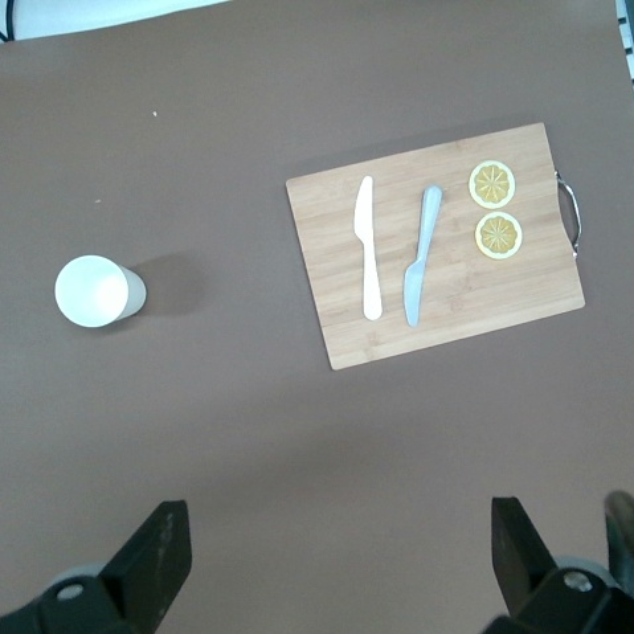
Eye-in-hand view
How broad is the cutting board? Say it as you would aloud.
thirty-two centimetres
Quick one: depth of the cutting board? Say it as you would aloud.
sixty-three centimetres
